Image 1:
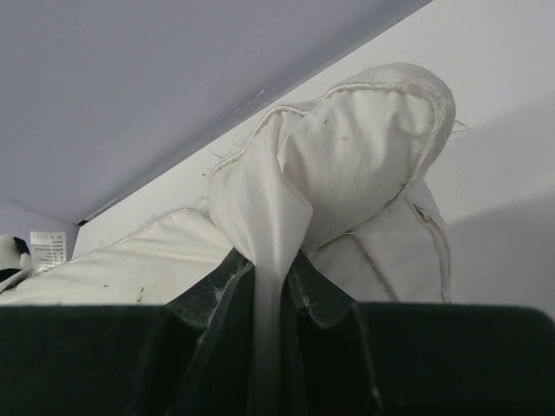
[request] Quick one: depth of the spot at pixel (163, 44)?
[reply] Somewhere near 20.1 inches.
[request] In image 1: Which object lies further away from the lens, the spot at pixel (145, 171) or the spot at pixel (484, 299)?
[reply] That's the spot at pixel (145, 171).
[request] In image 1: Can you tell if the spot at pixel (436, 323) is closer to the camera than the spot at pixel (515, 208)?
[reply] yes
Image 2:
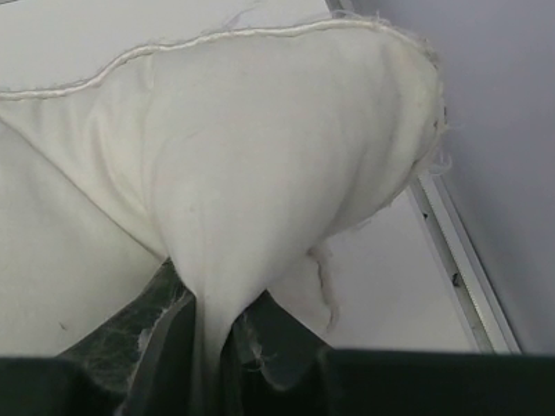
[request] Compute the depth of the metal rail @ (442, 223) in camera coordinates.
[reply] About 16.0 inches from the camera.
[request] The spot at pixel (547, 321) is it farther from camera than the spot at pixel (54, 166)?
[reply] yes
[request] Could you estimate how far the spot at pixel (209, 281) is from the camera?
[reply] About 4.2 inches from the camera.
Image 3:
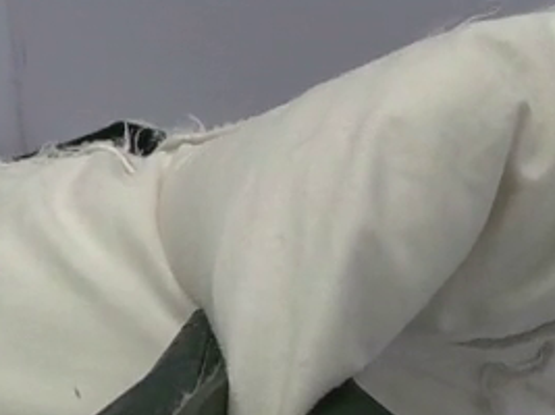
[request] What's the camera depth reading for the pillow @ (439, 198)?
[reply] Close to 4.5 inches.
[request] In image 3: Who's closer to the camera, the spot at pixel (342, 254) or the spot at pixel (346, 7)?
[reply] Looks like the spot at pixel (342, 254).
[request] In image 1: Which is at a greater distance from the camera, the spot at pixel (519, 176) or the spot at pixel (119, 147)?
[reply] That would be the spot at pixel (119, 147).
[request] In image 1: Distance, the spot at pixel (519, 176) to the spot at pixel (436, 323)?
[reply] Estimated: 12.8 inches.
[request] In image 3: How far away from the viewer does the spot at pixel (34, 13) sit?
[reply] The camera is 34.5 inches from the spot at pixel (34, 13).
